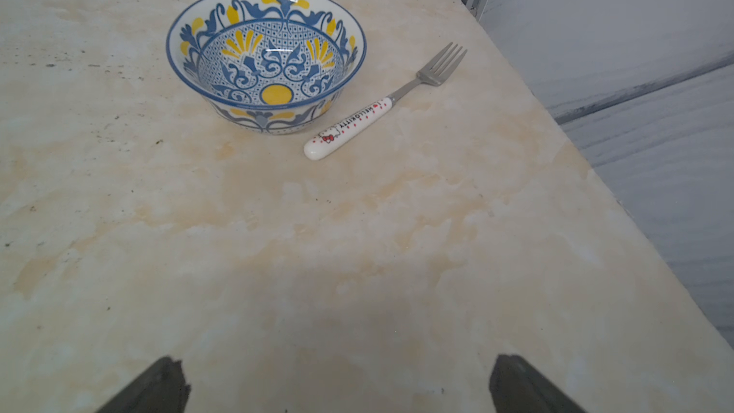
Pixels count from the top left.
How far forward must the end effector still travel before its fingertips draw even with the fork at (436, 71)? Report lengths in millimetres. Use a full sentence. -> The fork at (436, 71) lies ahead of the gripper tips, along the gripper axis, by 227 mm.
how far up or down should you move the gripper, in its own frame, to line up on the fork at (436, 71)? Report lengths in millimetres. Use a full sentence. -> For the arm to point straight at the fork at (436, 71), its up/down shift in the tool frame is 33 mm up.
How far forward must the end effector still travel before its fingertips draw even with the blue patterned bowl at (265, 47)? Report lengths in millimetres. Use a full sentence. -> The blue patterned bowl at (265, 47) lies ahead of the gripper tips, along the gripper axis, by 192 mm.
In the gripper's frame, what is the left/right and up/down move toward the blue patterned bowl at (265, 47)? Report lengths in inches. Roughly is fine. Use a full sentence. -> The alignment correction needed for the blue patterned bowl at (265, 47) in the gripper frame is 2 in to the left and 2 in up.
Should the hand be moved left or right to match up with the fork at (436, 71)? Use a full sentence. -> Horizontally, the fork at (436, 71) is offset from the gripper to the right.
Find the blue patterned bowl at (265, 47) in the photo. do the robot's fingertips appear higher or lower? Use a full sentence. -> The robot's fingertips are lower in the photo.
